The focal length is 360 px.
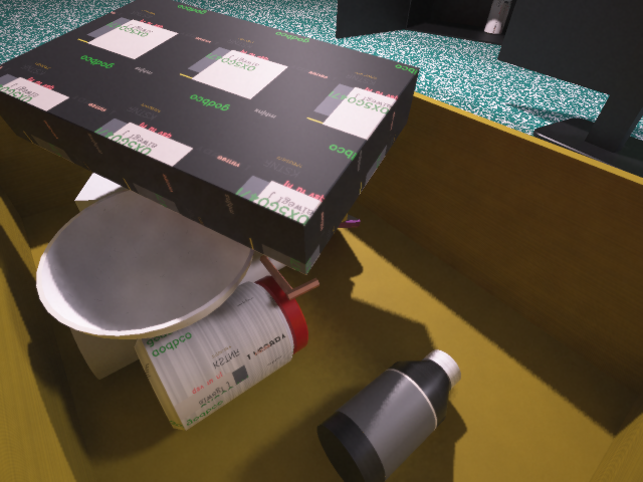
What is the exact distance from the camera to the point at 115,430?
0.888 ft

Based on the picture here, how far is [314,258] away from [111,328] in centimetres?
14.6

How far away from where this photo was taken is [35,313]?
29.9 centimetres

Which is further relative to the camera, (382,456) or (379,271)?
(379,271)

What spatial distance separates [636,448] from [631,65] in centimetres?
64.5

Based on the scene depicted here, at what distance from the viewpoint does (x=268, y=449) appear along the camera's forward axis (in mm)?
265

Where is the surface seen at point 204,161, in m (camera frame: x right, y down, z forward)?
(-0.076, -0.052, 0.231)

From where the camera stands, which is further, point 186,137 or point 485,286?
point 485,286

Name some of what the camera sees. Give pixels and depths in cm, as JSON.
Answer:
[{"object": "hex key", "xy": [284, 283], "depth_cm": 27.9}, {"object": "bottle", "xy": [389, 418], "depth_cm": 23.5}, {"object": "bowl", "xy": [137, 269], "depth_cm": 29.6}, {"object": "box", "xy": [215, 118], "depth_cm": 25.8}]

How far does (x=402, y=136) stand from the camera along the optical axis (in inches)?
15.83

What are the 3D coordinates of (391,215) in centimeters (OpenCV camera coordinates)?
(9.1, -3.3, 46.7)

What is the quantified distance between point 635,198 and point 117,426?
1.373ft

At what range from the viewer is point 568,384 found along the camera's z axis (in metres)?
0.31

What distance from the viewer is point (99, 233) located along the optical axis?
0.969 ft

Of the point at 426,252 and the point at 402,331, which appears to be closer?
the point at 402,331

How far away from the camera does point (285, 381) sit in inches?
12.04

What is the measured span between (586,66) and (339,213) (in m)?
0.71

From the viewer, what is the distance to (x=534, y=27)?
728 millimetres
